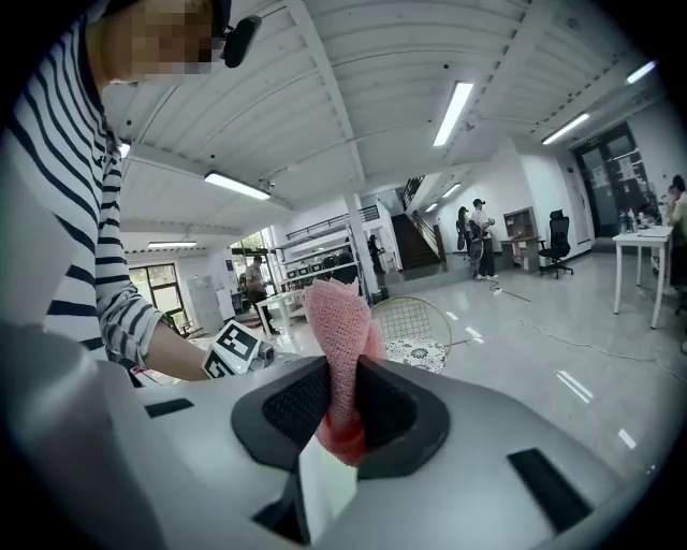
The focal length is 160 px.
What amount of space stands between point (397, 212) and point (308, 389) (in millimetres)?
5685

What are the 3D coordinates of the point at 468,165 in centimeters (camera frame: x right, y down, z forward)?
(284.0, -255.6, 275.4)

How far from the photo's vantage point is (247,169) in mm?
2002

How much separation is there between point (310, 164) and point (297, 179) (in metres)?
0.47

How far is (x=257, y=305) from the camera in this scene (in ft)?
9.08

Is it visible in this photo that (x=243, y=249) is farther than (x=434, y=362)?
Yes

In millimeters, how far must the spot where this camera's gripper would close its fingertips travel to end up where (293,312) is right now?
4002

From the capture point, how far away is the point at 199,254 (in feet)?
12.57

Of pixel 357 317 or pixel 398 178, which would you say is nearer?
pixel 357 317

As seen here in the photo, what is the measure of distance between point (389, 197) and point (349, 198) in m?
2.29

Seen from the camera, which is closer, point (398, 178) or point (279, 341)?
point (279, 341)

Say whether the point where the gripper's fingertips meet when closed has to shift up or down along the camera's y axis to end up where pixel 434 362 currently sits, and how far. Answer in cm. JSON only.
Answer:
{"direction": "down", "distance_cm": 36.9}

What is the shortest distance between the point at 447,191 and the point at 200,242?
7242 millimetres

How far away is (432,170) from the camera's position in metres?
2.96

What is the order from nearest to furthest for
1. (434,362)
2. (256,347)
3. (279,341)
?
(256,347)
(434,362)
(279,341)

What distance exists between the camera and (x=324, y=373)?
93 millimetres

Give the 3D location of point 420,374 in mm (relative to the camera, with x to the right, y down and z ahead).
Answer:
(39, 50, 72)

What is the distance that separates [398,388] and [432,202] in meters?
6.00

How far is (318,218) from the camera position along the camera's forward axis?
4.14m

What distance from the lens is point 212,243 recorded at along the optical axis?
3.74 m

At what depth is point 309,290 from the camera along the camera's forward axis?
112 mm

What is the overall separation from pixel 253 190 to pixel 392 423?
107.14 inches

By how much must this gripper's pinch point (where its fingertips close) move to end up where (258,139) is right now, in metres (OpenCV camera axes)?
(-1.089, -1.800, 1.432)

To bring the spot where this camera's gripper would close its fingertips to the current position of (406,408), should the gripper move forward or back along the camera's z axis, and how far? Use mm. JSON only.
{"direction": "back", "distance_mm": 50}

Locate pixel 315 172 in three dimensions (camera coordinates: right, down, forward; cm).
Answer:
(-54.7, -192.1, 265.3)

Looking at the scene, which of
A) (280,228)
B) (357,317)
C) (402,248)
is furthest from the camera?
(402,248)

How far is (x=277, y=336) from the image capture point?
2.89 m
